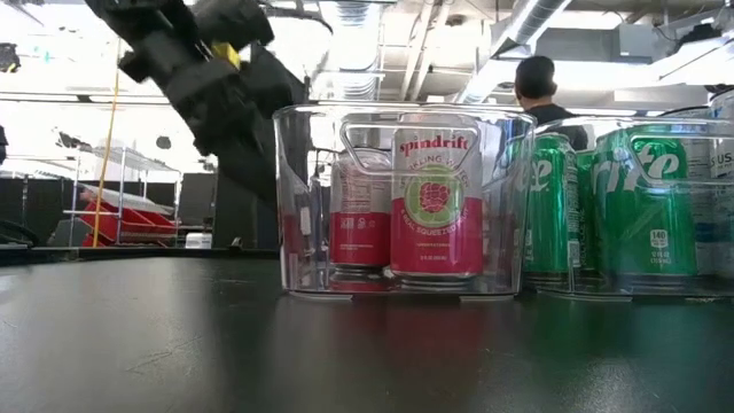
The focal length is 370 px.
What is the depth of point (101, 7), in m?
0.364
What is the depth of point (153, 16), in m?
0.371
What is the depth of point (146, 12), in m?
0.369
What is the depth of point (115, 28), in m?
0.363
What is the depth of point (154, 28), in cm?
37.9
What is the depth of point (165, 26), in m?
0.393
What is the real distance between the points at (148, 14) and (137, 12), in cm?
1.0
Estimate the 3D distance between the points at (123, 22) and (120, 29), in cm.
0.7
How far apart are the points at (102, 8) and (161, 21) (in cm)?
5.0
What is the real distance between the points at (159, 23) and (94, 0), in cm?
5.8
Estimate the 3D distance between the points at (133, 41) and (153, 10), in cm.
4.1
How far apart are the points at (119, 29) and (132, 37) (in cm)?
1.3
